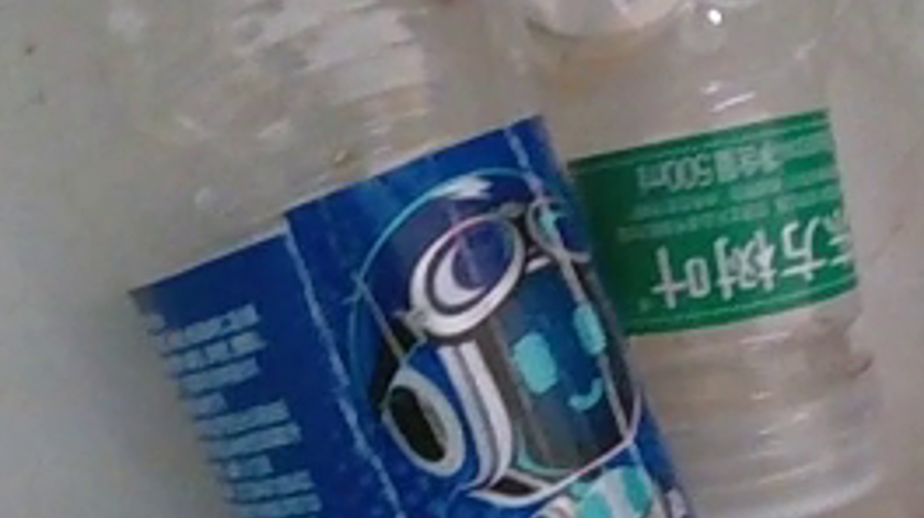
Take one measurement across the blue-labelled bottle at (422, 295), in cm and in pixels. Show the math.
True size ≈ 5.2 cm
Edge pixels: (182, 389), (583, 232)
Size in the image = √((583 - 182)² + (389 - 232)²) = 431 px
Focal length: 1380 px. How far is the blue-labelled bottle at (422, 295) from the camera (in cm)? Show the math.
Distance = focal length · true size / size in the image = 1380 · 5.2 / 431 = 16.6 cm
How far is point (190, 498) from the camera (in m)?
0.200
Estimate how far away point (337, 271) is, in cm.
15.4
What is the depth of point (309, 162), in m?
0.154
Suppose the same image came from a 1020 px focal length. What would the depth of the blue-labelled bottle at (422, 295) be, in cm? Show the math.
Distance = focal length · true size / size in the image = 1020 · 5.2 / 431 = 12.3 cm
